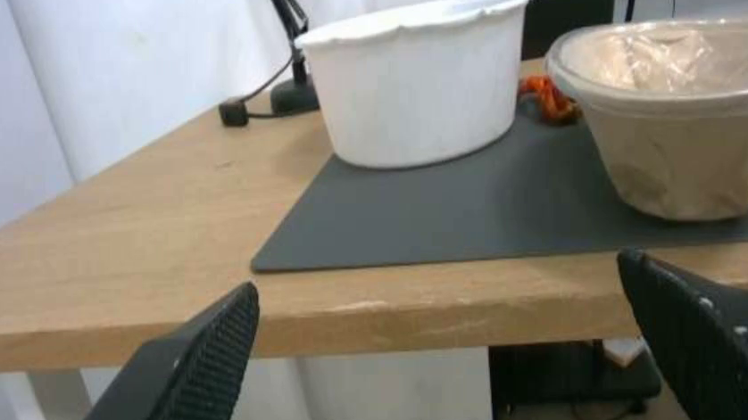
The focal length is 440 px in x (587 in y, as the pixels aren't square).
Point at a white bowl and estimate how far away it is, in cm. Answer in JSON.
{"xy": [415, 81], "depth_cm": 33.6}
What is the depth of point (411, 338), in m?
0.225
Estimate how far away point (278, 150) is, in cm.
49.8
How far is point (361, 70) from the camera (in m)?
0.337
